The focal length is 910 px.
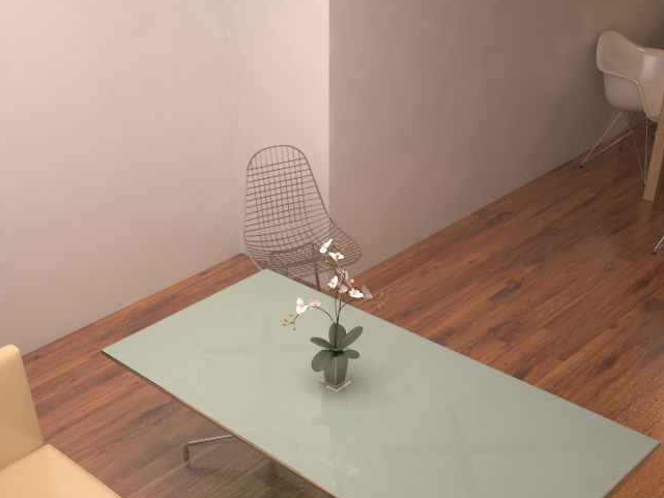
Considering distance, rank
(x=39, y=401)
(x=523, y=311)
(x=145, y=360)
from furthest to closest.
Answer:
(x=523, y=311) → (x=39, y=401) → (x=145, y=360)

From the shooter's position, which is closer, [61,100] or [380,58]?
[61,100]

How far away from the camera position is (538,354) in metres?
4.58

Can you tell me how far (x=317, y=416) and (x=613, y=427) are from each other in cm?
101

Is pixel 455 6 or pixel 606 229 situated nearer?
pixel 455 6

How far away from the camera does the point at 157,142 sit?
4852mm

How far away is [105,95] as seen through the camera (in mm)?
4517

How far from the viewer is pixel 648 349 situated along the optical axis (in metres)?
4.63

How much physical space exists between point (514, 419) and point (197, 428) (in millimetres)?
1509

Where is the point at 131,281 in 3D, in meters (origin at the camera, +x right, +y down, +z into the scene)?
(-1.10, 0.17, 4.98)

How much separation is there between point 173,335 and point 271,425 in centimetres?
73

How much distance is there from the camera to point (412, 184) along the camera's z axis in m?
5.47

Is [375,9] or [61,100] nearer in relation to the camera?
[61,100]

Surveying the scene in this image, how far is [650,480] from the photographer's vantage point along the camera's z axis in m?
3.75

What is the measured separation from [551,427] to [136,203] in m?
2.61

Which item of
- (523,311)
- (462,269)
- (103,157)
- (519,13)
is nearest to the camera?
(103,157)

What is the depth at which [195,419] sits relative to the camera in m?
4.08

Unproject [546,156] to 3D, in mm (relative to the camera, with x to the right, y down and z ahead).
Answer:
(1464, -617, 6588)

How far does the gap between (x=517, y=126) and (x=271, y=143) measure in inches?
73.8

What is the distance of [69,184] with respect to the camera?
4.50 meters

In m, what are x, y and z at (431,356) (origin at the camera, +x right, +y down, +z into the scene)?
(0.38, 0.42, 3.54)

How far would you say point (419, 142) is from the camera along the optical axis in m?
5.38

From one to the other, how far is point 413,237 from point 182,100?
5.40 ft
